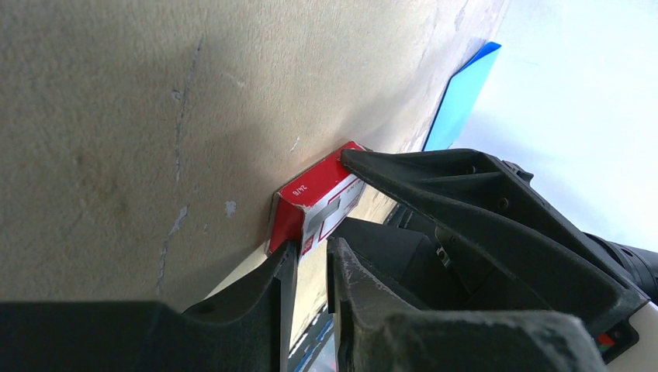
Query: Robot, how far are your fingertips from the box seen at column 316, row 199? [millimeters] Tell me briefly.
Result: It's 21 mm.
